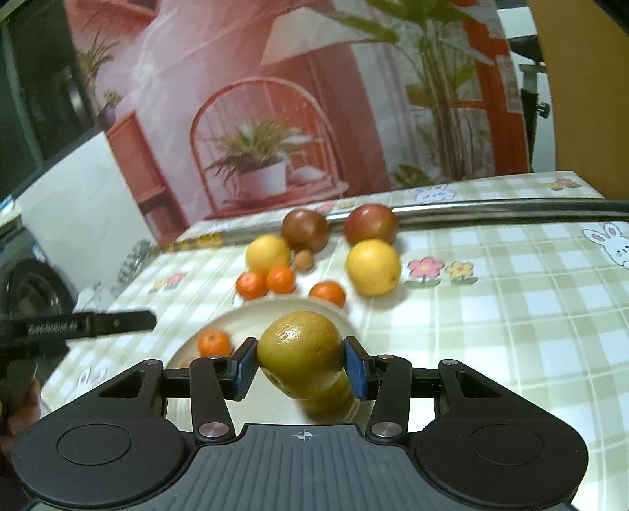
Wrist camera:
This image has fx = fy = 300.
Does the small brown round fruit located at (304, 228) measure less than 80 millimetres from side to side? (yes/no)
Yes.
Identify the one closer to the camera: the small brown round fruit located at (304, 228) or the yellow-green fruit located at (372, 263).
The yellow-green fruit.
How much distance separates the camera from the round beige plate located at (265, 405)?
Approximately 22.9 centimetres.
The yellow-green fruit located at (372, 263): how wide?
Approximately 5.4 centimetres.
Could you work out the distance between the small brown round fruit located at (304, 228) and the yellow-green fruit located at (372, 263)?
Approximately 13.8 centimetres.
